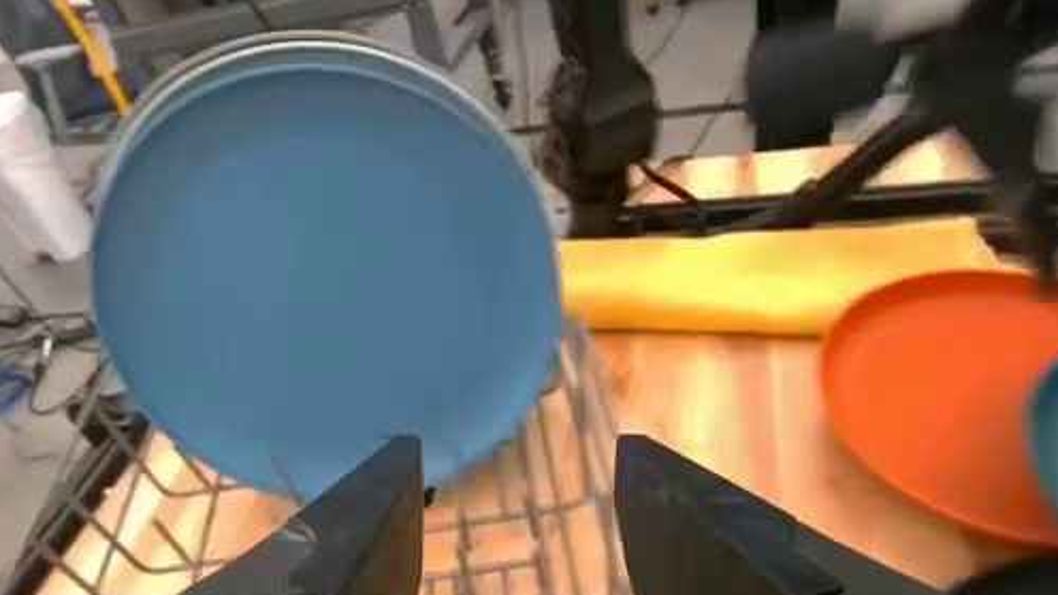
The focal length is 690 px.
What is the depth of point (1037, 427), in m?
0.343
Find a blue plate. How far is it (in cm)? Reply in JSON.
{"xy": [327, 312], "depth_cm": 41.2}
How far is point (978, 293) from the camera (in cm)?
45.9
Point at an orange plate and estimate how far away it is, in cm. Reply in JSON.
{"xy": [943, 346], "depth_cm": 44.1}
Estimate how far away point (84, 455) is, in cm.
58.4
